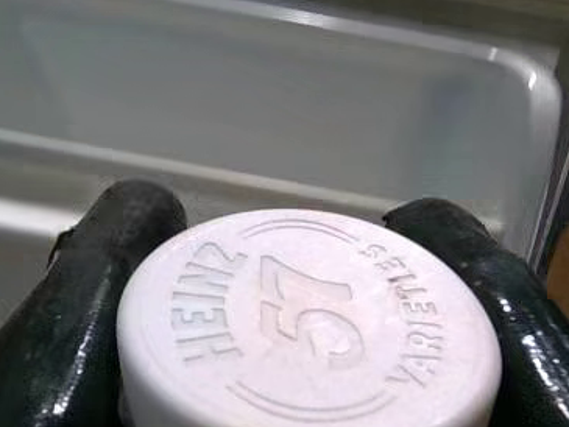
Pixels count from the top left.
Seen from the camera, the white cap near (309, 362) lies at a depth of 6 centimeters.
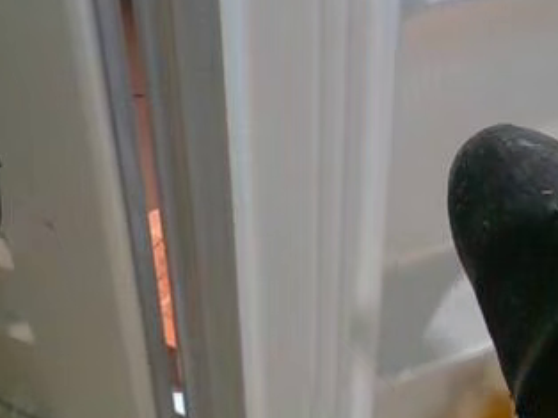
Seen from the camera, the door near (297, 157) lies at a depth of 30 centimeters.
